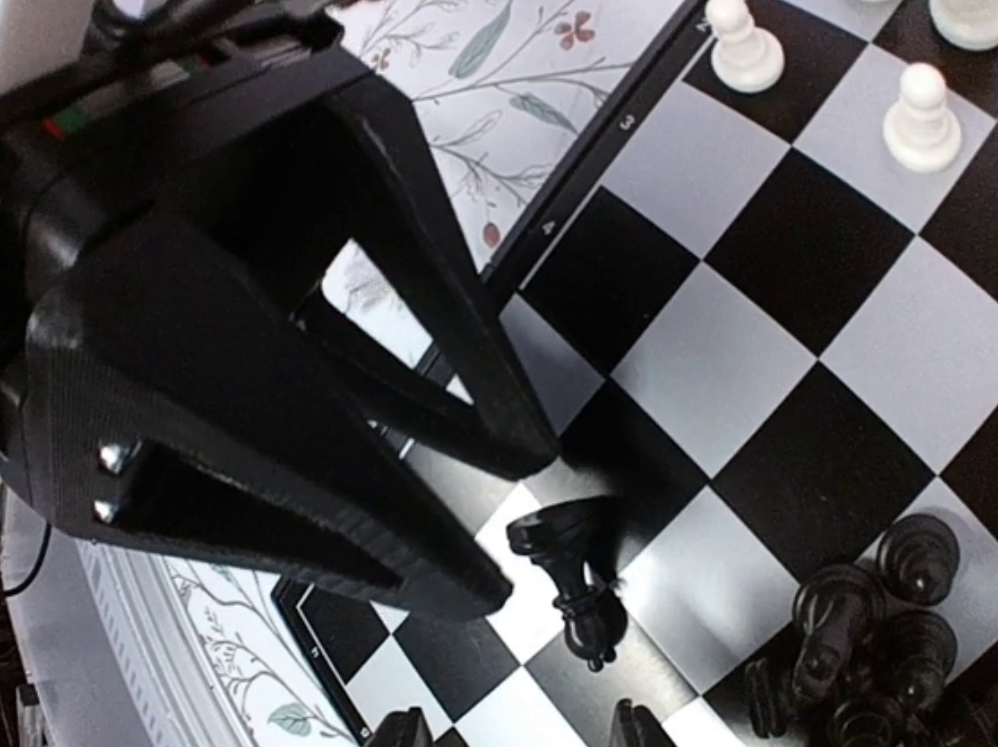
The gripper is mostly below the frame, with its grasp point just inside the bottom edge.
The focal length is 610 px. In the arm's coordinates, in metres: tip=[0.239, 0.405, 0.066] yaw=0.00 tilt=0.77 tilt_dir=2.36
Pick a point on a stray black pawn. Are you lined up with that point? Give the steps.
Stray black pawn: pixel (918, 559)
Spot straight below the gripper: (617, 670)
Error right in the picture ≈ 0.061 m
Error up in the picture ≈ 0.029 m
Picture right, in the arm's axes = (cos(yaw), sin(yaw)) = (cos(0.00), sin(0.00)) = (1.000, 0.000)
Picture up, in the arm's axes = (-sin(yaw), cos(yaw)) = (0.000, 1.000)
Move = error right * picture right + error up * picture up = 0.061 * (1.000, 0.000) + 0.029 * (0.000, 1.000) = (0.061, 0.029) m
Target = tip + move = (0.239, 0.405) + (0.061, 0.029) = (0.300, 0.434) m
Distance to move = sqrt(0.061^2 + 0.029^2) = 0.068 m
Lined up (within 0.02 m)? 0.068 >= 0.02, so no
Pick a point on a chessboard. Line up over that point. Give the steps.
Chessboard: pixel (789, 341)
Spot straight below the gripper: (617, 670)
Error right in the picture ≈ 0.039 m
Error up in the picture ≈ 0.067 m
Picture right, in the arm's axes = (cos(yaw), sin(yaw)) = (cos(0.00), sin(0.00)) = (1.000, 0.000)
Picture up, in the arm's axes = (-sin(yaw), cos(yaw)) = (0.000, 1.000)
Move = error right * picture right + error up * picture up = 0.039 * (1.000, 0.000) + 0.067 * (0.000, 1.000) = (0.039, 0.067) m
Target = tip + move = (0.239, 0.405) + (0.039, 0.067) = (0.278, 0.472) m
Distance to move = sqrt(0.039^2 + 0.067^2) = 0.078 m
Lined up before the move (within 0.02 m)? 0.078 >= 0.02, so no
